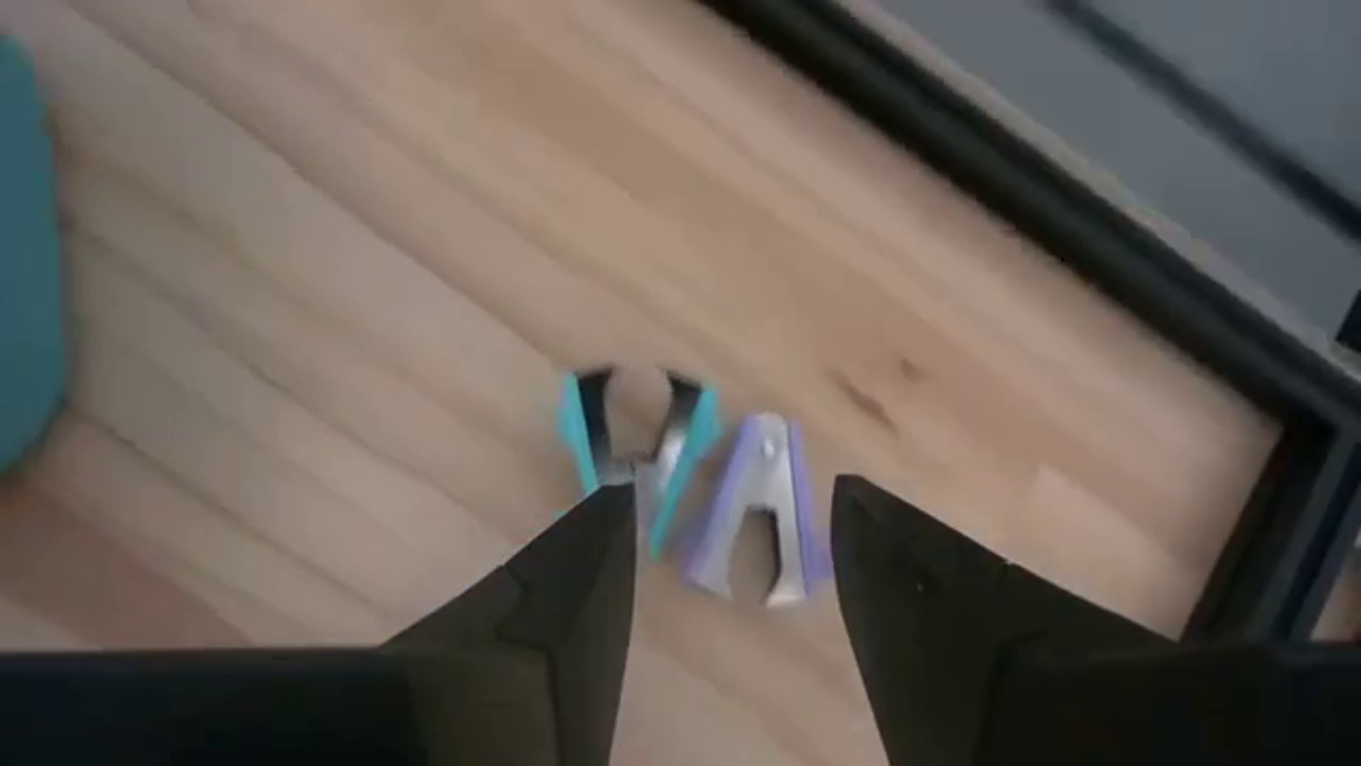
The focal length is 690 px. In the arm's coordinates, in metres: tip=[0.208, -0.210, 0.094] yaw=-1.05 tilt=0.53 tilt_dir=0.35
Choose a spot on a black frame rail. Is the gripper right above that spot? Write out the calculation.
Black frame rail: pixel (1283, 556)
Going straight down, the gripper lands at: (678, 504)
Gap right in the image ≈ 0.198 m
Gap up in the image ≈ -0.017 m
Image right, in the arm's axes = (cos(yaw), sin(yaw)) = (cos(-1.05), sin(-1.05)) = (0.498, -0.867)
Image up, in the arm's axes = (-sin(yaw), cos(yaw)) = (0.867, 0.498)
Move = gap right · image right + gap up · image up = 0.198 · (0.498, -0.867) + (-0.017) · (0.867, 0.498) = (0.084, -0.180) m
Goal = tip + move = (0.208, -0.210) + (0.084, -0.180) = (0.292, -0.390) m
Distance to move = √(0.084² + (-0.180)²) = 0.199 m
Lined up (within 0.02 m)? 0.199 ≥ 0.02, so no
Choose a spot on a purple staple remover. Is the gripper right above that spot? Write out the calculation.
Purple staple remover: pixel (762, 486)
Going straight down, the gripper lands at: (678, 504)
Gap right in the image ≈ 0.026 m
Gap up in the image ≈ 0.006 m
Image right, in the arm's axes = (cos(yaw), sin(yaw)) = (cos(-1.05), sin(-1.05)) = (0.498, -0.867)
Image up, in the arm's axes = (-sin(yaw), cos(yaw)) = (0.867, 0.498)
Move = gap right · image right + gap up · image up = 0.026 · (0.498, -0.867) + 0.006 · (0.867, 0.498) = (0.018, -0.020) m
Goal = tip + move = (0.208, -0.210) + (0.018, -0.020) = (0.226, -0.230) m
Distance to move = √(0.018² + (-0.020)²) = 0.027 m
Lined up (within 0.02 m)? 0.027 ≥ 0.02, so no
